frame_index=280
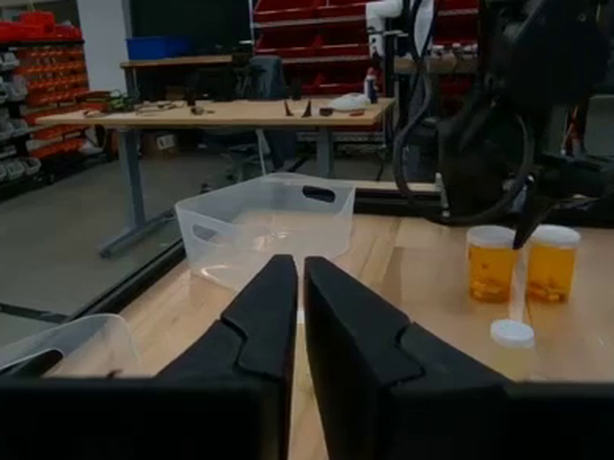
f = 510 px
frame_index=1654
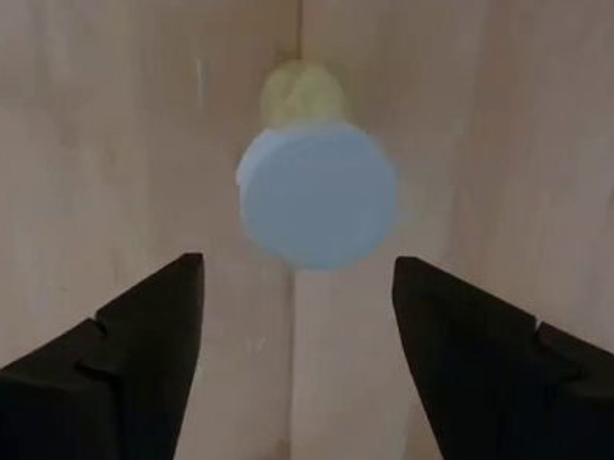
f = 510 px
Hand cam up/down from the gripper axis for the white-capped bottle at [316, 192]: Up.
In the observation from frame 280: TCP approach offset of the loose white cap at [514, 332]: 0.282 m.
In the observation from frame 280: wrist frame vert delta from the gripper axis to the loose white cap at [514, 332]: 0.208 m down.
